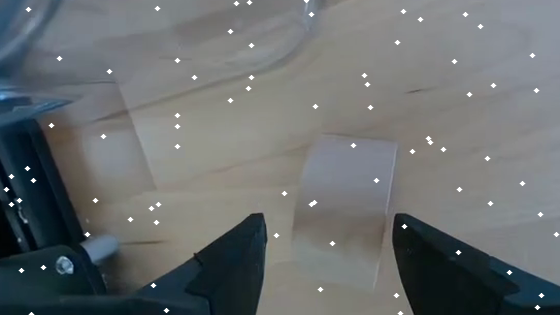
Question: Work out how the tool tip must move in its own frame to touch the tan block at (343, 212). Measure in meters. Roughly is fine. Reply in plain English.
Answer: 0.01 m to the right, 0.00 m up and 0.01 m forward from the fingertips.

